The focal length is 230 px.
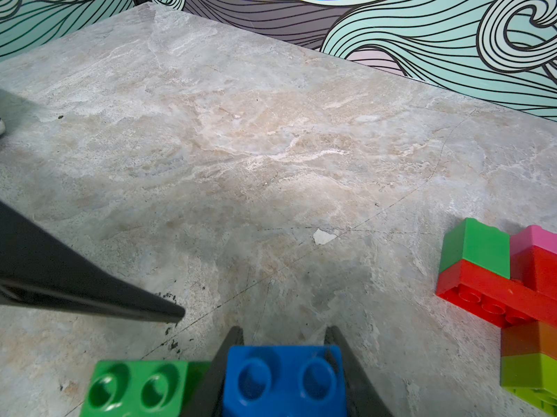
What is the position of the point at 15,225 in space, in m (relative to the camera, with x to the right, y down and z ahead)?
(-0.073, 0.004, 0.065)

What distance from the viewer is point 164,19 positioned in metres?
0.43

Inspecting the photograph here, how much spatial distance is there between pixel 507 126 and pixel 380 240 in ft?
0.91

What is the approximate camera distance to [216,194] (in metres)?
0.23

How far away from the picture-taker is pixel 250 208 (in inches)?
8.74

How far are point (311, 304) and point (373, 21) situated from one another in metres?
0.42

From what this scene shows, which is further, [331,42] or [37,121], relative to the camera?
[331,42]

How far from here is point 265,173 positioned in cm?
24.6

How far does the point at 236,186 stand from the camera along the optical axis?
0.769ft

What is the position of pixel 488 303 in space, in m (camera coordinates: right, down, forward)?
(0.147, 0.062, 0.163)

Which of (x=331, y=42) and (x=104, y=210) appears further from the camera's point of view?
(x=331, y=42)

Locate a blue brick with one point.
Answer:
(284, 379)

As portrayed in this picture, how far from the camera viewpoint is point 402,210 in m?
0.23

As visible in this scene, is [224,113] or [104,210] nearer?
[104,210]

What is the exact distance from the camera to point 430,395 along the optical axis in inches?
6.04

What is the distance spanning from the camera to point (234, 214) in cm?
21.7

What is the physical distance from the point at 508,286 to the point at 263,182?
205mm

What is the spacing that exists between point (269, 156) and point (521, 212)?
263mm
